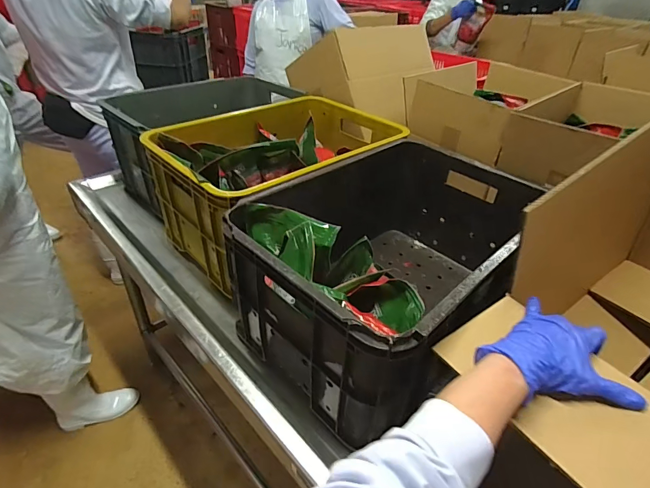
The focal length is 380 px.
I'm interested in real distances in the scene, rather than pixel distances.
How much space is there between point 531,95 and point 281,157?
0.79 metres

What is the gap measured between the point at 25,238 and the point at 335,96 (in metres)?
0.90

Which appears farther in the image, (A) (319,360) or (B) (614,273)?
(B) (614,273)

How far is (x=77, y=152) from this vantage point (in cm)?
151.5

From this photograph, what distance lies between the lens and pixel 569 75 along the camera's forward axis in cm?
186.1

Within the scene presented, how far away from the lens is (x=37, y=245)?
3.343 feet

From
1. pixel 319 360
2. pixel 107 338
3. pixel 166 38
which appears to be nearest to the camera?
pixel 319 360

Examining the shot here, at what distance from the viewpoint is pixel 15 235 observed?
965 millimetres

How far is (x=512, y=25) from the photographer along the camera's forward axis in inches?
78.74

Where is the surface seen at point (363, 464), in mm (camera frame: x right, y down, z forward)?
(27, 151, 262)

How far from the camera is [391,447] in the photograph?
27.1cm

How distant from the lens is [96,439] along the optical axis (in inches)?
54.00

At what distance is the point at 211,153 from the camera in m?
0.85

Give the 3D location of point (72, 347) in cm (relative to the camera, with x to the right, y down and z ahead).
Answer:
(-78.7, 32.2, 119.4)

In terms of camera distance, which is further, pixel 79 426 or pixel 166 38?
pixel 166 38

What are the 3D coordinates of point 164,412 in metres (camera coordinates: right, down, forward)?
(-0.627, 0.655, 1.495)

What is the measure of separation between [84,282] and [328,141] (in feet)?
5.94

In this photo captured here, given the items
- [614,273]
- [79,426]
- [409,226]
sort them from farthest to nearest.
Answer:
[79,426] > [409,226] > [614,273]

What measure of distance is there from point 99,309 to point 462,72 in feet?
6.73

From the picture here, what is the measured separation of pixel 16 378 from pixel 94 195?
55.6 centimetres

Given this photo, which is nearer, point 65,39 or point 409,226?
point 409,226

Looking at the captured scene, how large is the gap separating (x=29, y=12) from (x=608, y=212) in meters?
1.61

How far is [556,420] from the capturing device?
14.73 inches
